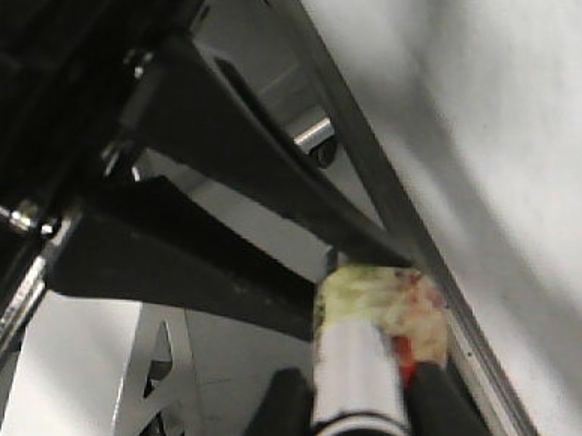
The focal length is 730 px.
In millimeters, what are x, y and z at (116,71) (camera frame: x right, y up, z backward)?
(-40, 34, -176)

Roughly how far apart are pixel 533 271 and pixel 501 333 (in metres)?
0.030

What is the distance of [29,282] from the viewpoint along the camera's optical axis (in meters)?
0.195

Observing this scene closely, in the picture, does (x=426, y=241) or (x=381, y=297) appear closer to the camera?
(x=381, y=297)

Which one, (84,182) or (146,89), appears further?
(84,182)

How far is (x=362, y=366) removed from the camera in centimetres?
10.7

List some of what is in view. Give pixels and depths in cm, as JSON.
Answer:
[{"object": "white stand", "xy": [96, 405], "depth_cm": 55.0}]

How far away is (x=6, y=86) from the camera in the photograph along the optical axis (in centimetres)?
15.3

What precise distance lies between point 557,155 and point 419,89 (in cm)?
7.8

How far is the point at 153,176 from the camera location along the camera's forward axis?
22.8 cm

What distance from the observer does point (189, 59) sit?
160 millimetres

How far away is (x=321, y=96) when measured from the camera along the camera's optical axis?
0.333 meters

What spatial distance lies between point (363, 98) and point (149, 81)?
0.167 metres

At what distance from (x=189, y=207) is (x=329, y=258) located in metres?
0.065

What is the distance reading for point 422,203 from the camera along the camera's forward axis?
280 mm

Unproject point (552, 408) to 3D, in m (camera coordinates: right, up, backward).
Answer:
(0.082, -0.060, -0.223)

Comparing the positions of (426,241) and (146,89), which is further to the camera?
(426,241)

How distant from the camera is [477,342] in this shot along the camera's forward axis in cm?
25.4
